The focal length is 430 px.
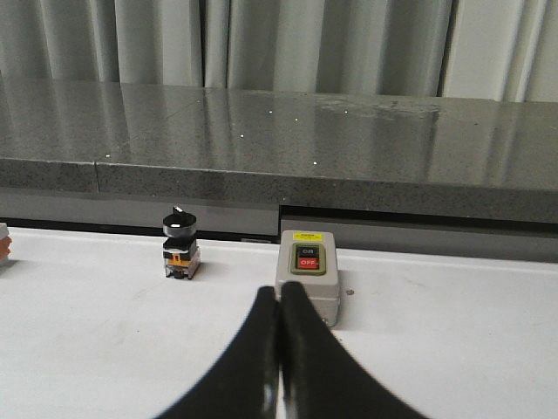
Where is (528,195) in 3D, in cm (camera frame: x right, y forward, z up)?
(27.7, 47.6, 0.4)

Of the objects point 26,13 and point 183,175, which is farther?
point 26,13

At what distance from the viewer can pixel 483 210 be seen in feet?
1.60

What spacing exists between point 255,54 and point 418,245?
29.74 inches

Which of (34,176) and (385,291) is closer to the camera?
(385,291)

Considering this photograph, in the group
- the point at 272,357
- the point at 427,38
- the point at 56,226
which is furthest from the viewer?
the point at 427,38

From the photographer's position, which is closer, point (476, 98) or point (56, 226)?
point (56, 226)

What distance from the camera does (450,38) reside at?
1015 millimetres

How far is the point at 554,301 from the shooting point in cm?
44.6

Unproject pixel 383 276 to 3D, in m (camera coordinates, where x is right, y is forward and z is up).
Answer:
(0.119, 0.479, -0.085)

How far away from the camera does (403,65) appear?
3.558ft

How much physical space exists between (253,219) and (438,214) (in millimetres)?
220

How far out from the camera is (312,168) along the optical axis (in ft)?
1.72

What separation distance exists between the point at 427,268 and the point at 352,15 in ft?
2.58

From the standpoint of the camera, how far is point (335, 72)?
1.13 metres

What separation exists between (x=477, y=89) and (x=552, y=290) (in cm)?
69.9

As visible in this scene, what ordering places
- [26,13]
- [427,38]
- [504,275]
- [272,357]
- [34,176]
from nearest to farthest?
[272,357] < [504,275] < [34,176] < [427,38] < [26,13]

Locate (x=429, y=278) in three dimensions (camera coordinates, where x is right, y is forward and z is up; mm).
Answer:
(169, 478, -87)

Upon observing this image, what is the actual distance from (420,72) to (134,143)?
0.76 meters

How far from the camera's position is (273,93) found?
1043 mm

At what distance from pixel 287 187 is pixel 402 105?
1.800ft

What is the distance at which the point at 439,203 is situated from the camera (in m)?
0.49

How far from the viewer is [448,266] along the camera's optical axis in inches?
19.72
